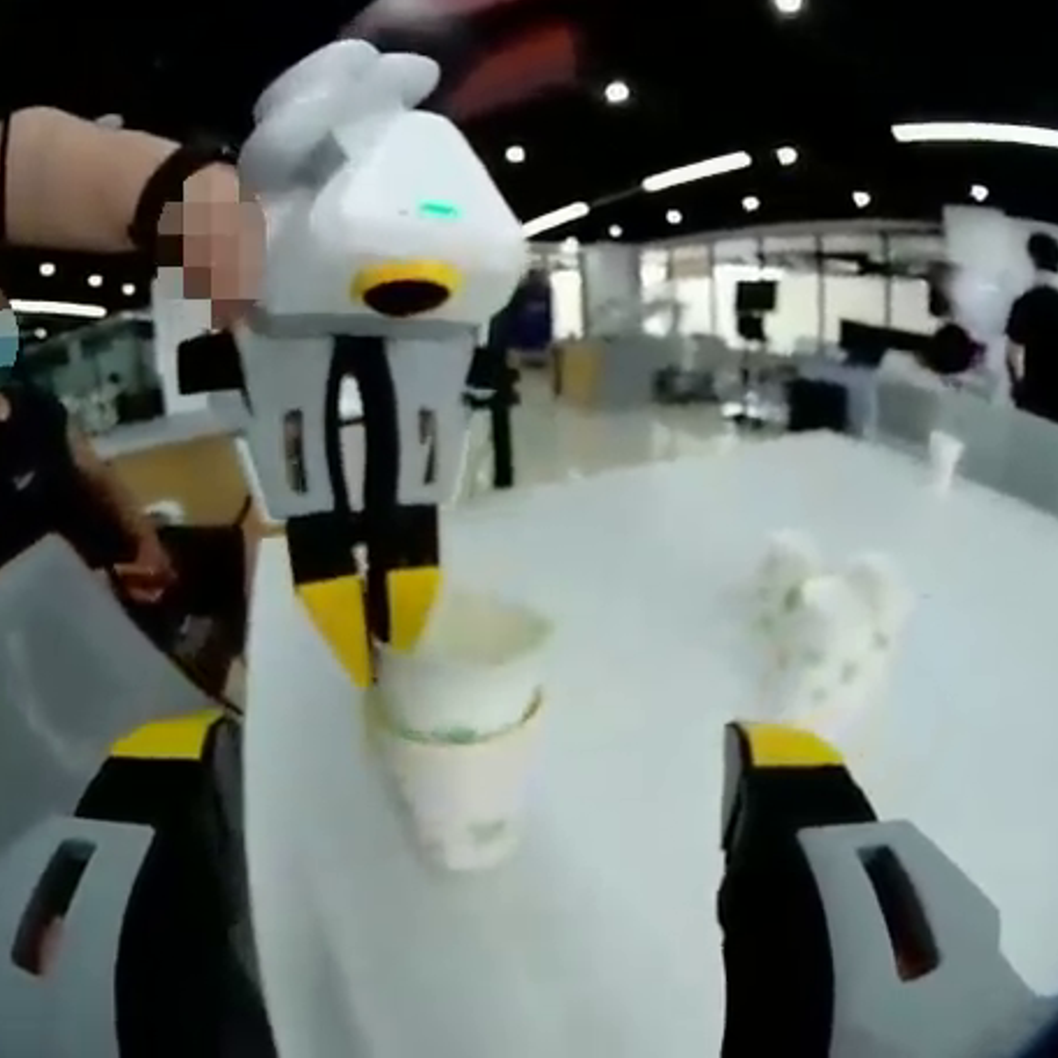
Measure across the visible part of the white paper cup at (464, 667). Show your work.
Real span ≈ 5.7 cm
Edge pixels: (379, 653), (542, 681)
Span in pixels = sqrt((542 - 379)^2 + (681 - 653)^2) = 165 px
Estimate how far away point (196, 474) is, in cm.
171.6
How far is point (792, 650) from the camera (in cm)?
24.7
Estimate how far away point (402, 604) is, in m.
0.170
